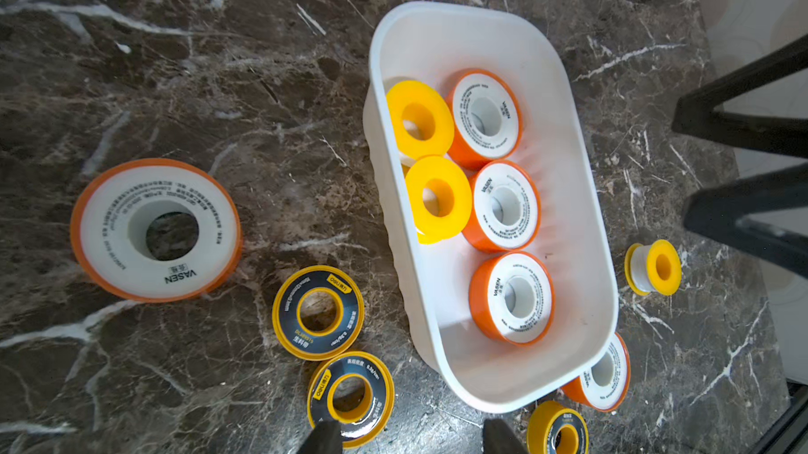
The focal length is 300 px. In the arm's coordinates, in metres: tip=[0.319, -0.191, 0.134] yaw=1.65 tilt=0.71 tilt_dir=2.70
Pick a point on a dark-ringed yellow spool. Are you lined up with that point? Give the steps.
Dark-ringed yellow spool: at (351, 397)
Where the gripper would land, going straight down: (343, 370)
Error right in the picture ≈ 0.009 m
Error up in the picture ≈ -0.020 m
Picture right, in the arm's axes = (cos(yaw), sin(yaw)) = (cos(1.65), sin(1.65)) = (-0.079, 0.997)
Picture up, in the arm's axes = (-sin(yaw), cos(yaw)) = (-0.997, -0.079)
Move = error right × picture right + error up × picture up = 0.009 × (-0.079, 0.997) + (-0.020) × (-0.997, -0.079) = (0.019, 0.011) m
New position = tip + move = (0.319, -0.191) + (0.019, 0.011) = (0.338, -0.180) m
Length of the move = √(0.019² + 0.011²) = 0.022 m
Lined up (within 0.02 m)? 0.022 ≥ 0.02, so no
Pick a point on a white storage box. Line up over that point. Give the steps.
White storage box: at (583, 191)
Where the gripper would land, going straight down: (343, 370)
Error right in the picture ≈ 0.168 m
Error up in the picture ≈ 0.118 m
Picture right, in the arm's axes = (cos(yaw), sin(yaw)) = (cos(1.65), sin(1.65)) = (-0.079, 0.997)
Picture up, in the arm's axes = (-sin(yaw), cos(yaw)) = (-0.997, -0.079)
Move = error right × picture right + error up × picture up = 0.168 × (-0.079, 0.997) + 0.118 × (-0.997, -0.079) = (-0.131, 0.158) m
New position = tip + move = (0.319, -0.191) + (-0.131, 0.158) = (0.188, -0.033) m
Length of the move = √((-0.131)² + 0.158²) = 0.205 m
Lined up before the move (within 0.02 m)? 0.205 ≥ 0.02, so no
